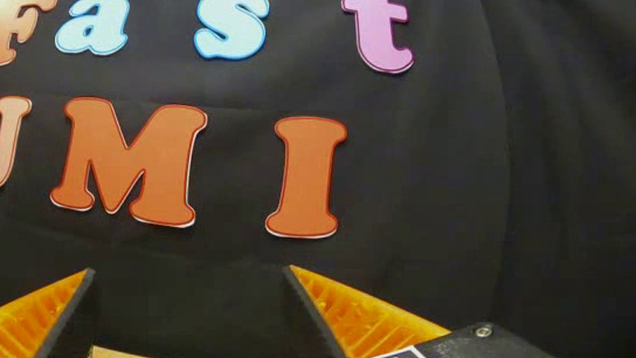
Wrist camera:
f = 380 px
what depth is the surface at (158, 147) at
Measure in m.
0.669 m

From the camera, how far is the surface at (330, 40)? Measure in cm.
75.2 cm

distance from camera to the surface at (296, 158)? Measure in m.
0.720 m

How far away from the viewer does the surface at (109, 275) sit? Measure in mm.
656 mm

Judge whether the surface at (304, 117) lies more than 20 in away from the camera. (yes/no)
yes

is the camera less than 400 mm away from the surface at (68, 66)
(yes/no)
no

